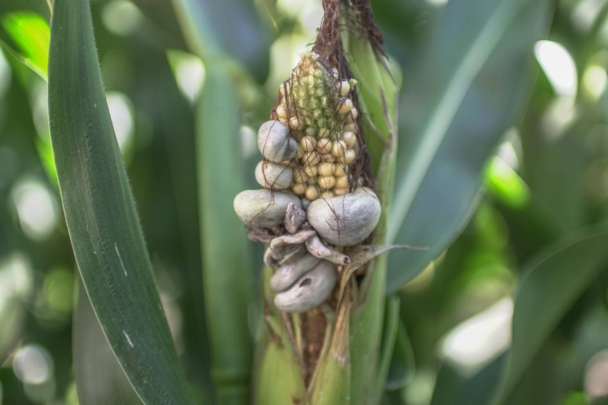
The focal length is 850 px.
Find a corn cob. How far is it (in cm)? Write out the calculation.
Location: (309, 185)
Edge pixels: (302, 310), (317, 56)
Span in the image = sqrt((317 - 302)**2 + (310 - 56)**2) = 254 px
Actual span ~ 14.0 cm
Distance from the camera = focal length * actual span / span in the image = 850 * 14.0 / 254 = 46.9 cm
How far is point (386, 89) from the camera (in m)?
0.51
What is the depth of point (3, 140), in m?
0.71
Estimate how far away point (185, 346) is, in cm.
65.3
